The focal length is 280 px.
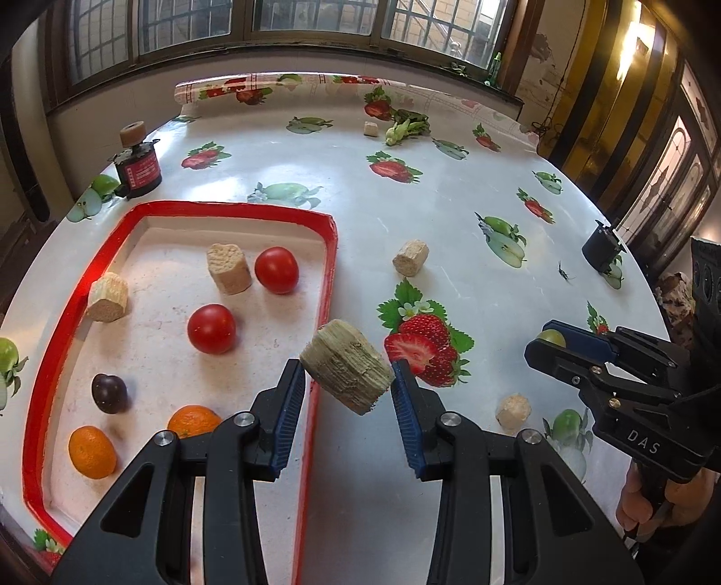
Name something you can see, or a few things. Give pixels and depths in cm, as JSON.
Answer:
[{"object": "pale ribbed cork-like cylinder", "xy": [346, 372], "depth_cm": 10.6}]

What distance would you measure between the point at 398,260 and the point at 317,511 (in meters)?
0.194

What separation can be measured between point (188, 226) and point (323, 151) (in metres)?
0.222

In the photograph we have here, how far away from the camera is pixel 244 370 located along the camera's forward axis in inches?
6.52

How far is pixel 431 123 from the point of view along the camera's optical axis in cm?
49.8

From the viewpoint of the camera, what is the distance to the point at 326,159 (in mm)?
344

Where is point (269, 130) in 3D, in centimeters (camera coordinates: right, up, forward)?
(-12.7, 27.4, 39.2)

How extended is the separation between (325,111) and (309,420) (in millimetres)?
542

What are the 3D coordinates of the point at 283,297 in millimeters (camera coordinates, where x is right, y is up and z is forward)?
(-46, -1, 203)

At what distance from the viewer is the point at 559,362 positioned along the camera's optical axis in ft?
0.392

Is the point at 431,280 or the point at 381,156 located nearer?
the point at 431,280

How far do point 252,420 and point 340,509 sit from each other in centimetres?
9.9

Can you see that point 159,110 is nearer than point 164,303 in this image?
No

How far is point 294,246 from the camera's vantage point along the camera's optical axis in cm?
23.4

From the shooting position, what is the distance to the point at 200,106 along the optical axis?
1.338 feet

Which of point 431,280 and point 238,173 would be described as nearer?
point 431,280

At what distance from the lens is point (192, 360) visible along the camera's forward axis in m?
0.162

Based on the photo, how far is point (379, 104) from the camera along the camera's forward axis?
0.481 metres
